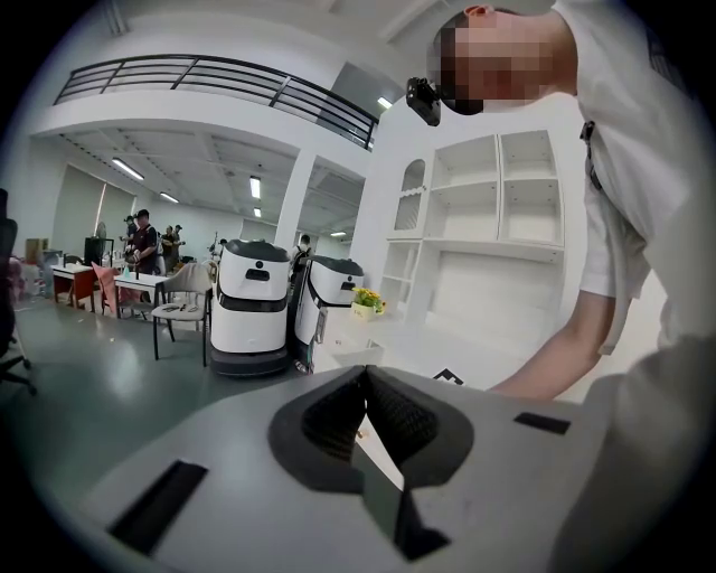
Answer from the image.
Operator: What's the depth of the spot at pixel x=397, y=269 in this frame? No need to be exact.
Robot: 122 centimetres
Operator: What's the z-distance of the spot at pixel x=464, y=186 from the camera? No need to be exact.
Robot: 75 centimetres
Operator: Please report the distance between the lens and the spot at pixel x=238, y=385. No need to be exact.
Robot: 100 centimetres
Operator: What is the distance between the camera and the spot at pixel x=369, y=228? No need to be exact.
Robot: 194 centimetres
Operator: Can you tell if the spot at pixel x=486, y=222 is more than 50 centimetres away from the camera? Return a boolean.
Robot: true
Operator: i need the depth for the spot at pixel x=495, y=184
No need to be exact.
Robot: 63 centimetres
